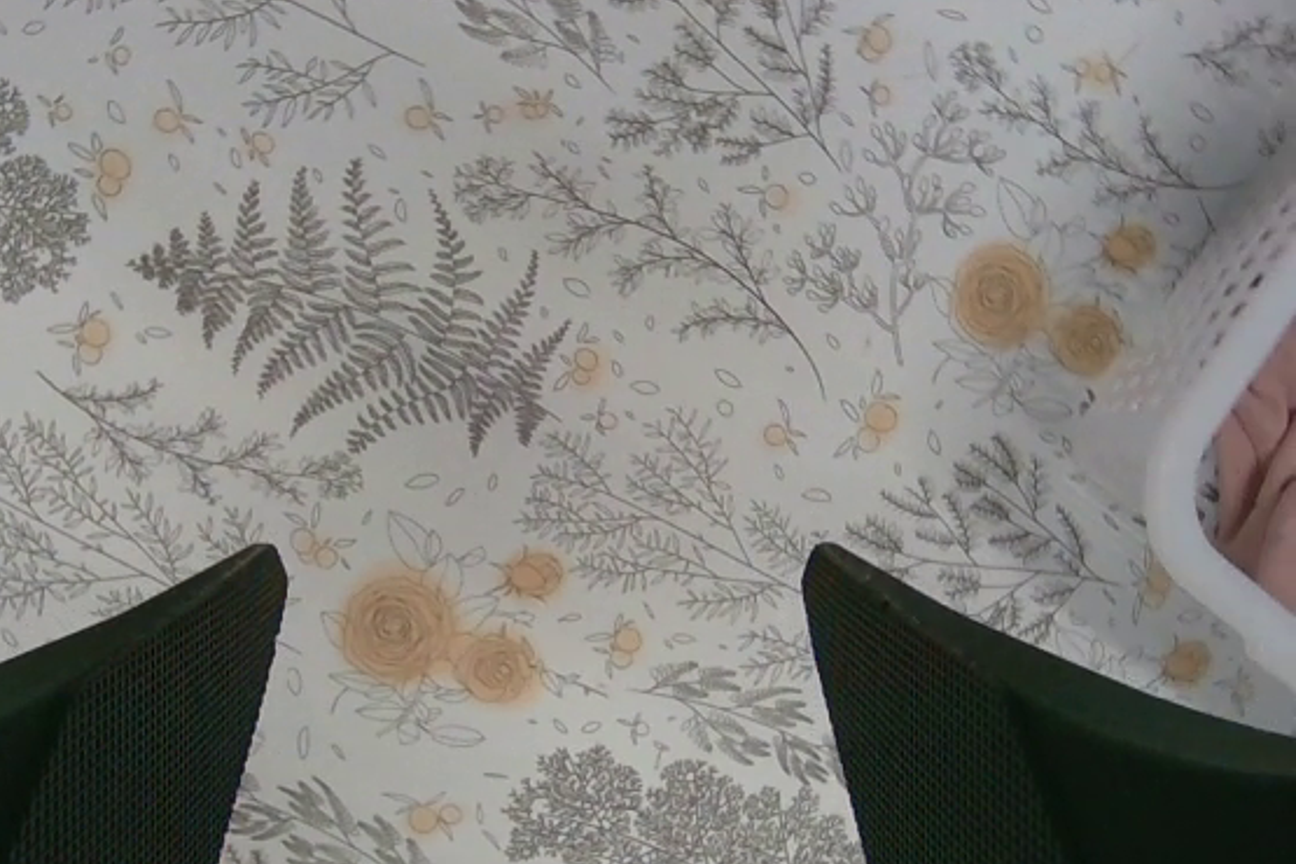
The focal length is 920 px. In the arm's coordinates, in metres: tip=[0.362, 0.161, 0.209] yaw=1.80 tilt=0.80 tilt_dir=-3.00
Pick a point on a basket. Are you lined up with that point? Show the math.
Basket: pixel (1182, 489)
Where the gripper would land if it went straight down: (505, 457)
Gap right in the image ≈ 0.189 m
Gap up in the image ≈ -0.001 m
Image right, in the arm's axes = (cos(yaw), sin(yaw)) = (cos(1.80), sin(1.80)) = (-0.227, 0.974)
Image up, in the arm's axes = (-sin(yaw), cos(yaw)) = (-0.974, -0.227)
Move = gap right × image right + gap up × image up = 0.189 × (-0.227, 0.974) + (-0.001) × (-0.974, -0.227) = (-0.042, 0.184) m
Goal = tip + move = (0.362, 0.161) + (-0.042, 0.184) = (0.320, 0.345) m
Length of the move = √((-0.042)² + 0.184²) = 0.189 m
Lined up (within 0.02 m)? 0.189 ≥ 0.02, so no
